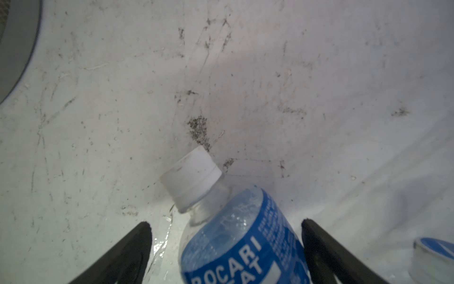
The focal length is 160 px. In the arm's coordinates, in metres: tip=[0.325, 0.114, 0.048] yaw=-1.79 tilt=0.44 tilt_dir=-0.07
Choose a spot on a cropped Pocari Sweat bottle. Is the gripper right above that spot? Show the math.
Cropped Pocari Sweat bottle: pixel (240, 245)
Going straight down, the gripper lands at: (222, 228)
Gap right in the picture ≈ 0.009 m
Gap up in the picture ≈ 0.008 m (measured in the arm's xy plane; from this camera angle, the point appears below the landing spot)
Picture right, in the arm's axes = (cos(yaw), sin(yaw)) = (cos(-1.79), sin(-1.79)) = (-0.217, -0.976)
Picture up, in the arm's axes = (-sin(yaw), cos(yaw)) = (0.976, -0.217)
Move = gap right · picture right + gap up · picture up = 0.009 · (-0.217, -0.976) + 0.008 · (0.976, -0.217) = (0.006, -0.011) m
Goal = tip + move = (0.325, 0.114) + (0.006, -0.011) = (0.331, 0.103) m
Length of the move = √(0.006² + (-0.011)²) = 0.013 m
Lined up (within 0.02 m)? 0.013 < 0.02, so yes
